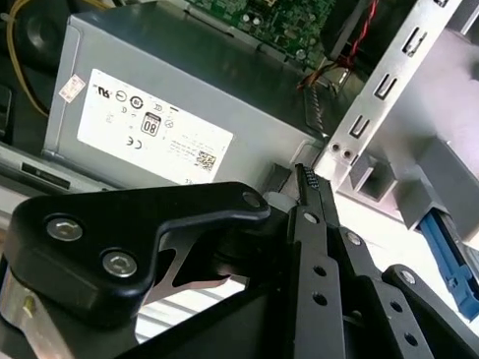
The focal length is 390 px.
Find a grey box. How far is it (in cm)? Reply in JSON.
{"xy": [151, 46], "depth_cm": 20.0}
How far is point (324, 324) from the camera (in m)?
0.08
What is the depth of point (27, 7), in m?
0.31
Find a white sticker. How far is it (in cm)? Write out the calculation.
Position in the image: (129, 124)
Edges: (85, 103), (218, 165)
Size in pixels = √((218 − 85)² + (165 − 103)²) = 147 px
True size ≈ 7.7 cm
Distance from the camera = focal length × true size / size in pixels = 390 × 7.7 / 147 = 20.4 cm
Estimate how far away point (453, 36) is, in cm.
31.6
